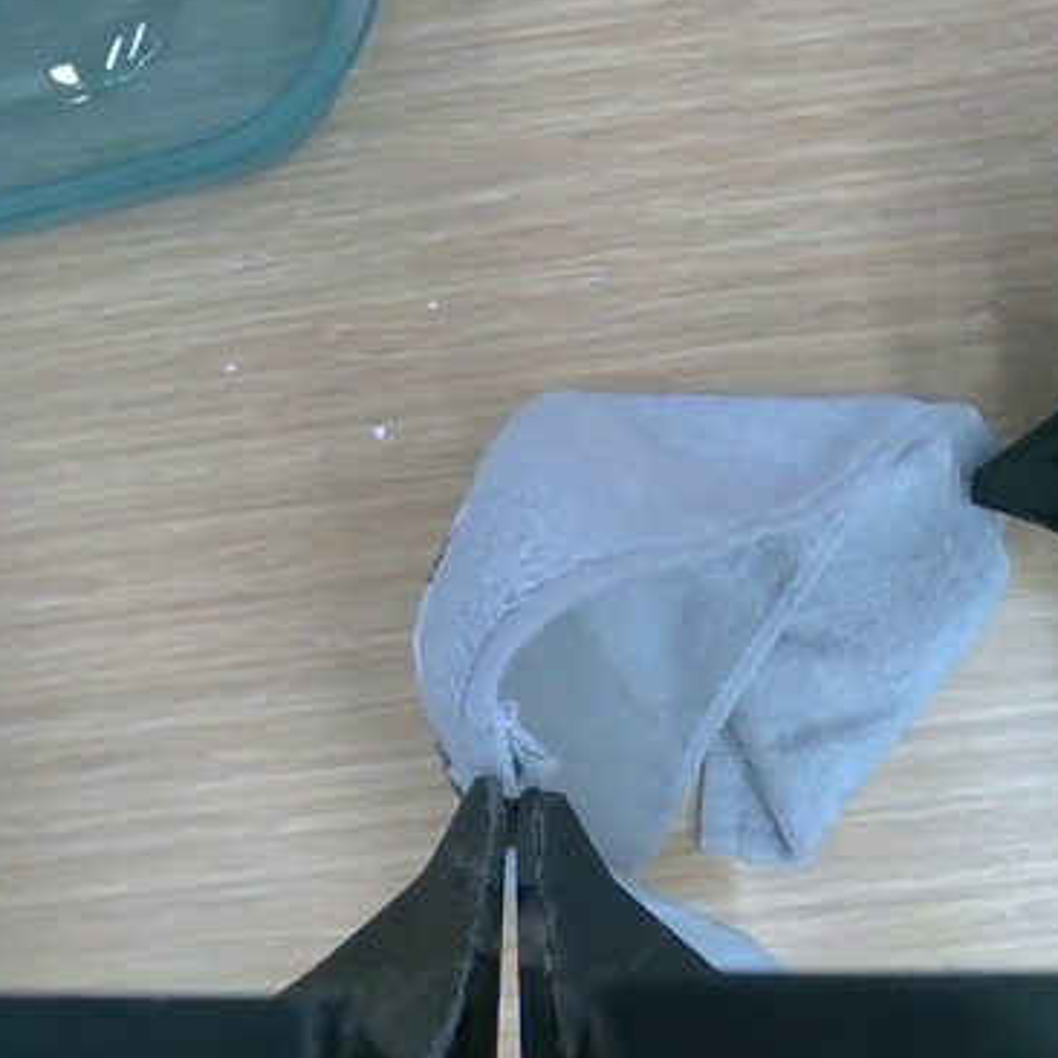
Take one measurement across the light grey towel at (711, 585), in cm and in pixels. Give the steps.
Real size ≈ 16.7 cm
Edge pixels: (706, 847), (715, 396)
Apparent size = √((715 - 706)² + (847 - 396)²) = 451 px
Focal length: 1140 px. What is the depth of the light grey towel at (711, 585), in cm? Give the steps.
Depth = focal length × real size / apparent size = 1140 × 16.7 / 451 = 42.2 cm
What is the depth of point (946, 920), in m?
0.43
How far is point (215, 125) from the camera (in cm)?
43.8
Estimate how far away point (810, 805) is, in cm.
41.8
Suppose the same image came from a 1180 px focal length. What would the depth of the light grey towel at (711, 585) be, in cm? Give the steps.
Depth = focal length × real size / apparent size = 1180 × 16.7 / 451 = 43.7 cm
